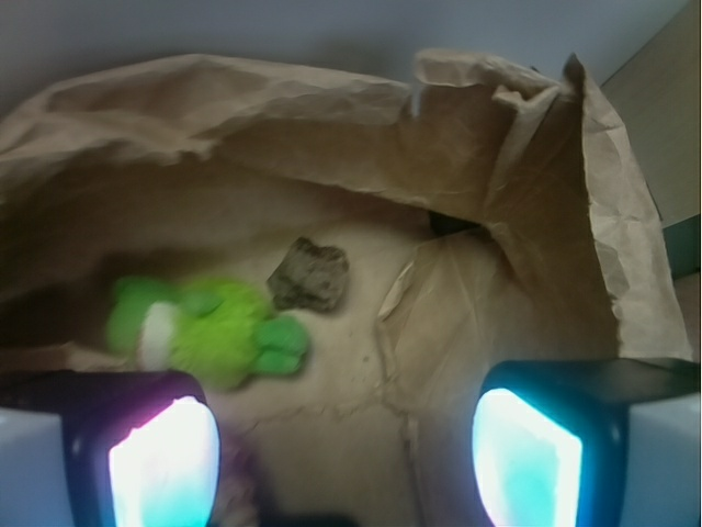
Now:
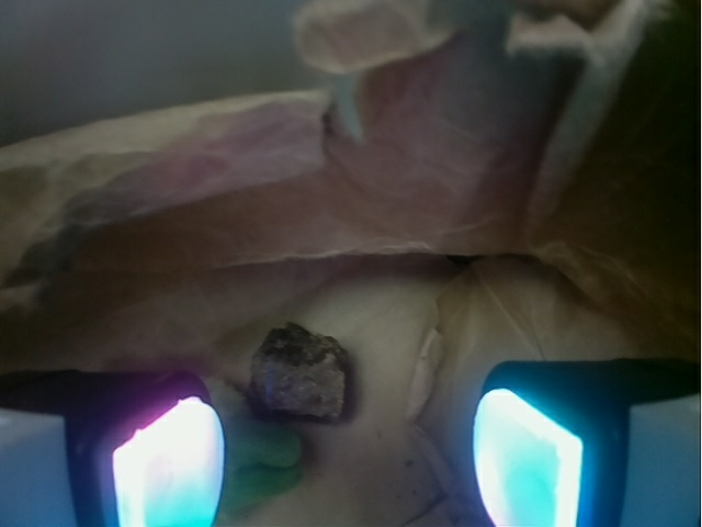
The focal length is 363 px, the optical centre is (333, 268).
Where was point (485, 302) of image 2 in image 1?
[447, 264]
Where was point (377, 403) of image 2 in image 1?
[355, 312]
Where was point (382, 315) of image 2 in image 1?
[374, 253]
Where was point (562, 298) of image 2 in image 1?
[498, 273]
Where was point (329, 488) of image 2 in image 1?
[307, 360]
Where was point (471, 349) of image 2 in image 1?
[429, 292]
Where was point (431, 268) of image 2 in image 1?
[417, 231]
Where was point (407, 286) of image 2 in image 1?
[397, 238]
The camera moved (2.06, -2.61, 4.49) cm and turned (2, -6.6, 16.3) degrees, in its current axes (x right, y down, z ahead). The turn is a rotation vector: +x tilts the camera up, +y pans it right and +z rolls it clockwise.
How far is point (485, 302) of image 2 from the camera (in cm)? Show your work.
In image 1: (447, 264)
Lens distortion: small
Without the rotation = (447, 264) rotated by (-2, 6.6, -16.3) degrees = (490, 237)
Parallax in y = 237 - 302 = -65 px
Pixels from centre = 237 - 268 = -31 px
Depth = (focal length × move down - pixels from centre × move ahead) / parallax = (363 × (-2.61) - (-31) × 4.49) / (-65) = (-947.43 - (-139.19)) / (-65) = -808.24 / (-65) = 12.4 cm
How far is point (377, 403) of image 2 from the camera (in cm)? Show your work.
In image 1: (355, 312)
Lens distortion: small
Without the rotation = (355, 312) rotated by (-2, 6.6, -16.3) degrees = (411, 311)
Parallax in y = 311 - 403 = -92 px
Pixels from centre = 311 - 268 = 43 px
Depth = (focal length × move down - pixels from centre × move ahead) / parallax = (363 × (-2.61) - 43 × 4.49) / (-92) = (-947.43 - 193.07) / (-92) = -1140.5 / (-92) = 12.4 cm
